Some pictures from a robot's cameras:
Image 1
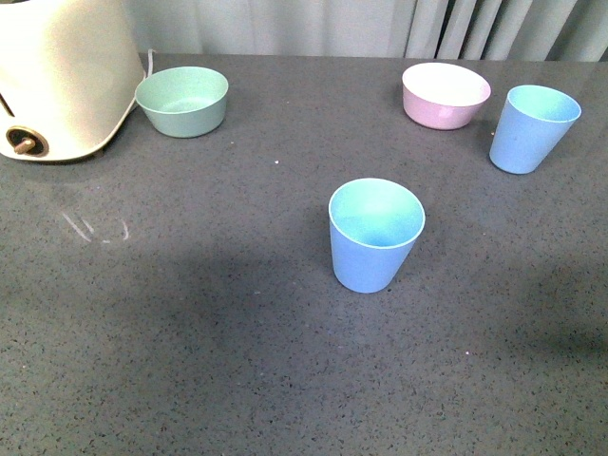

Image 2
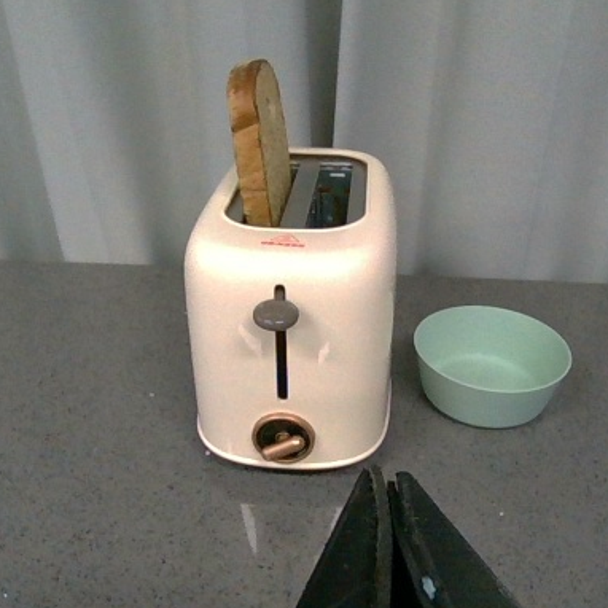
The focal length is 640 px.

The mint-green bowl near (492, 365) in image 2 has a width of 11.3 centimetres.
